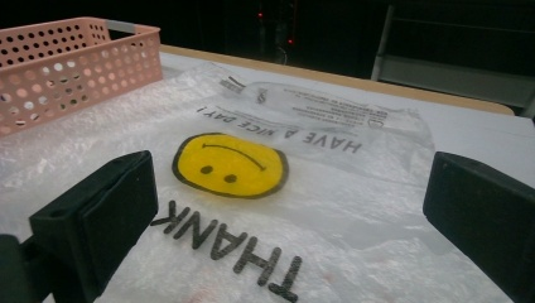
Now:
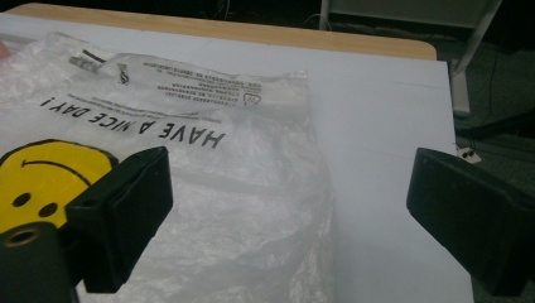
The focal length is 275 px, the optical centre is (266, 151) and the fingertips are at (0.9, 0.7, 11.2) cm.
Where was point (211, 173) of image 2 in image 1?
[354, 169]
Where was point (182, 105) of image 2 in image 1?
[314, 123]
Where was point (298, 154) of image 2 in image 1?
[426, 163]
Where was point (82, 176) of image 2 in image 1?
[254, 159]
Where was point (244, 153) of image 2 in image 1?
[381, 158]
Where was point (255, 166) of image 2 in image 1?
[392, 168]
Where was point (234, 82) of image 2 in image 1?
[364, 109]
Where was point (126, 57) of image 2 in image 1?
[266, 84]
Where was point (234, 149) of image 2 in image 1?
[371, 155]
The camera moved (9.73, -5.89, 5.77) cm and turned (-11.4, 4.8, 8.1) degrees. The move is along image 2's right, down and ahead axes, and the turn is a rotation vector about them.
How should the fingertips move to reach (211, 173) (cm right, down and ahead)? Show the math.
In image 1: (354, 169)
Lens distortion: small
Without the rotation = (354, 169) rotated by (11.4, -4.8, -8.1) degrees = (328, 104)
Shift in x = 328 - 211 = 117 px
Pixels from centre = 328 - 266 = 62 px
Depth = (focal length × move right - pixels from centre × move ahead) / shift = (275 × 9.73 - 62 × 5.77) / 117 = (2675.75 - 357.74) / 117 = 2318.01 / 117 = 19.8 cm
Right of the camera = (x - centre x) × depth / focal length = (211 - 266) × 19.8 / 275 = -4.0 cm
Down from the camera = (y - centre y) × depth / focal length = (173 - 151) × 19.8 / 275 = 1.6 cm
From the fingertips = (right, down, depth) - fingertips = (-4.0, 1.6, 19.8) - (0.9, 0.7, 11.2) = (-4.9, 0.9, 8.6) cm
Between the fingers? no
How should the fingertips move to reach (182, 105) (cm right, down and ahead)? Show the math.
In image 1: (314, 123)
Lens distortion: small
Without the rotation = (314, 123) rotated by (11.4, -4.8, -8.1) degrees = (284, 61)
Shift in x = 284 - 182 = 102 px
Pixels from centre = 284 - 266 = 18 px
Depth = (focal length × move right - pixels from centre × move ahead) / shift = (275 × 9.73 - 18 × 5.77) / 102 = (2675.75 - 103.86) / 102 = 2571.89 / 102 = 25.2 cm
Right of the camera = (x - centre x) × depth / focal length = (182 - 266) × 25.2 / 275 = -7.7 cm
Down from the camera = (y - centre y) × depth / focal length = (105 - 151) × 25.2 / 275 = -4.2 cm
From the fingertips = (right, down, depth) - fingertips = (-7.7, -4.2, 25.2) - (0.9, 0.7, 11.2) = (-8.6, -4.9, 14.0) cm
Between the fingers? no
